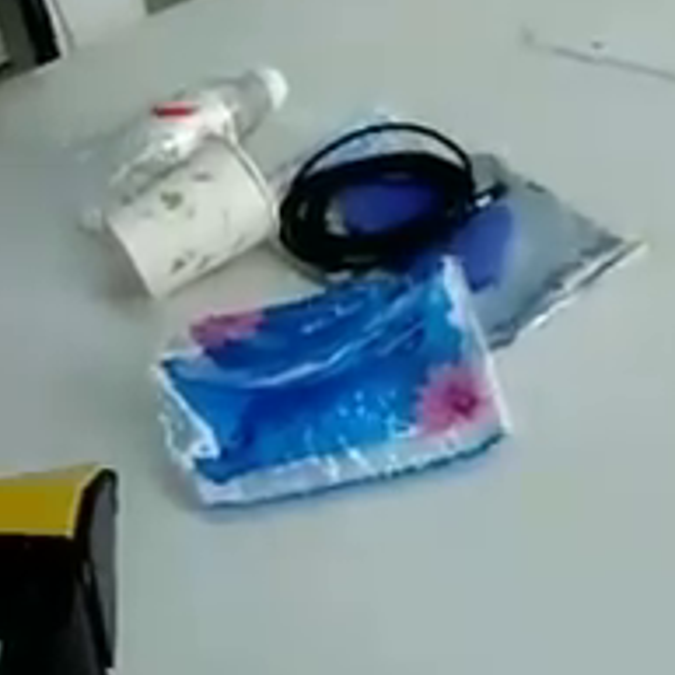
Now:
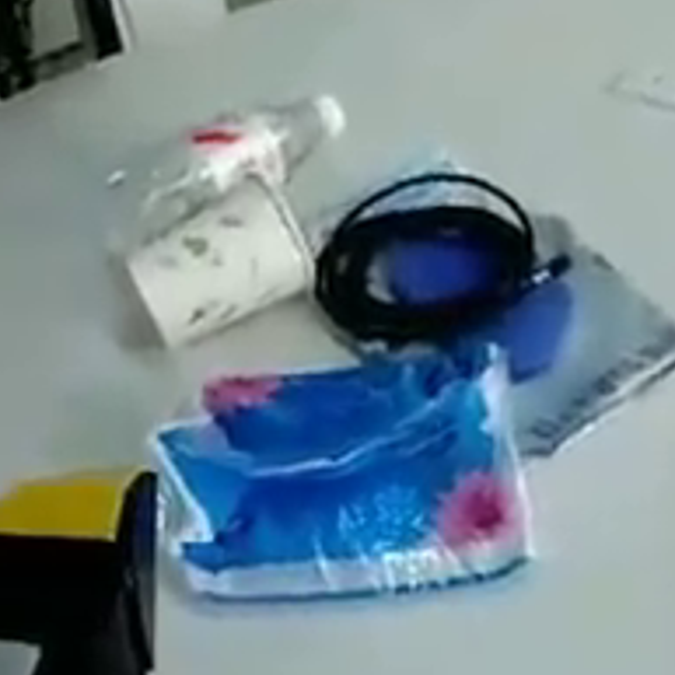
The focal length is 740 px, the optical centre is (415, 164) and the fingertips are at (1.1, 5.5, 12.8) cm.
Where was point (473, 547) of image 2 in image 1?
[455, 429]
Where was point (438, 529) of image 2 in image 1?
[420, 419]
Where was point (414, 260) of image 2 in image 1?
[365, 202]
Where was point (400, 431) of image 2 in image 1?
[375, 332]
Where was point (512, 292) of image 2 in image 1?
[458, 216]
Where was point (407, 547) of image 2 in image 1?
[392, 437]
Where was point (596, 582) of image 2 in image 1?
[568, 452]
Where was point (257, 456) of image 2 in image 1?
[250, 371]
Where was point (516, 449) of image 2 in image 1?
[482, 338]
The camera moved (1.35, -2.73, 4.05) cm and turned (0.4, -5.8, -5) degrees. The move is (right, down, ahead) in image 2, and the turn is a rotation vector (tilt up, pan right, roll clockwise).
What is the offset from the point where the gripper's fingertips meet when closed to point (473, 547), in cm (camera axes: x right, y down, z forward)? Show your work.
Match in image 1: (455, 429)
Lens distortion: too large to triangulate
Estimated depth ≈ 24.3 cm
Right of the camera ≈ 2.1 cm
Down from the camera ≈ 13.9 cm
From the fingertips = (right, down, depth) - fingertips = (2.1, 13.9, 24.3) - (1.1, 5.5, 12.8) = (1.0, 8.4, 11.5) cm
Would the fingertips close on that exact spot? no
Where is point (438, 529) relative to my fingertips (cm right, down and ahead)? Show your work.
Match in image 1: (420, 419)
Lens distortion: too large to triangulate
Estimated depth ≈ 24.8 cm
Right of the camera ≈ 0.8 cm
Down from the camera ≈ 13.4 cm
From the fingertips = (right, down, depth) - fingertips = (0.8, 13.4, 24.8) - (1.1, 5.5, 12.8) = (-0.3, 7.9, 12.0) cm
Would the fingertips close on that exact spot? no
